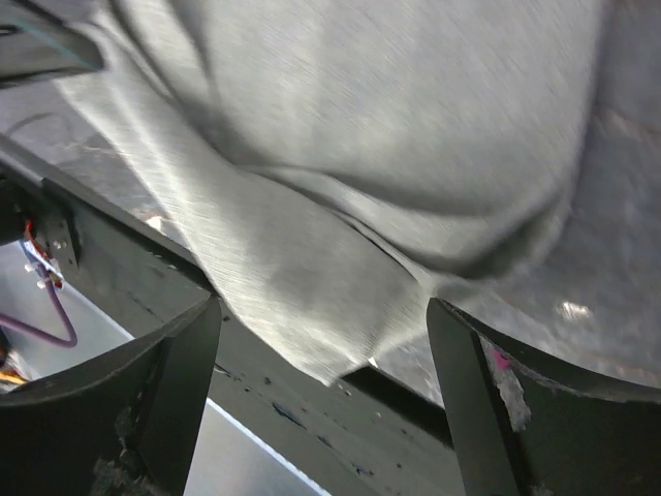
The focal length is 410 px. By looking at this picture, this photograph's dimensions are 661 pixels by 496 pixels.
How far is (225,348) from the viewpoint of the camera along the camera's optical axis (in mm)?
289

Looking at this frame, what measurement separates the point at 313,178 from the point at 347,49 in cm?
5.4

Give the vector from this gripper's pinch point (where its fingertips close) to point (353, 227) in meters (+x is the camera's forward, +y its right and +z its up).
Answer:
(0.026, 0.013, 0.030)

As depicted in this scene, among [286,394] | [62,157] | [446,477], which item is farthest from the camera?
[62,157]

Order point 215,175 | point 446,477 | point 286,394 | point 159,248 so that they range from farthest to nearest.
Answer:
1. point 159,248
2. point 286,394
3. point 446,477
4. point 215,175

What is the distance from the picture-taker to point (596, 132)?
0.116m

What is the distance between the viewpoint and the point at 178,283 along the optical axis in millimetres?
293

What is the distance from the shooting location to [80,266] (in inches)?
15.13

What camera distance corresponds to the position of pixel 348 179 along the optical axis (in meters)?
0.171

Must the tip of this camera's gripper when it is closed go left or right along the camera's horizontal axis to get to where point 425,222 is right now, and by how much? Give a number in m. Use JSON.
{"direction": "right", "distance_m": 0.038}

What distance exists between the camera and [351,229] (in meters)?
0.174

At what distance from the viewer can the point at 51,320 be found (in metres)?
0.529

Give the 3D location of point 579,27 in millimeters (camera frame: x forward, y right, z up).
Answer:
(109, 68, 60)

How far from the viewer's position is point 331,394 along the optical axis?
0.241 m

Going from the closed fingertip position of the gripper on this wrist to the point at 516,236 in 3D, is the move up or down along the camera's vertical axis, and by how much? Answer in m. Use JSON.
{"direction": "up", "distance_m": 0.025}

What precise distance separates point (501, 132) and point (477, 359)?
2.94 inches

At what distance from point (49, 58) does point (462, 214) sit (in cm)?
21.5

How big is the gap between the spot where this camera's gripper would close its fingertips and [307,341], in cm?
3.4

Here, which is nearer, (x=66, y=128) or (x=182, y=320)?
(x=182, y=320)

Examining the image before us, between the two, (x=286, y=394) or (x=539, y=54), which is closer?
(x=539, y=54)

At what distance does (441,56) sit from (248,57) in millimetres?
87

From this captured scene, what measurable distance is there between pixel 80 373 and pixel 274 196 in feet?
0.376

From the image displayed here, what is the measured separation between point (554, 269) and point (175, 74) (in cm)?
19.2

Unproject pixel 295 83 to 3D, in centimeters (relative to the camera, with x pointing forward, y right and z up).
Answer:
(16.5, -1.3, 6.8)

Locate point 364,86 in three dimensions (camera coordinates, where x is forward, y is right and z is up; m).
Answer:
(0.148, 0.013, 0.060)

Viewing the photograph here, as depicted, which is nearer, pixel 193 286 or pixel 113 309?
pixel 193 286

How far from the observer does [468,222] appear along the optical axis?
14.4 cm
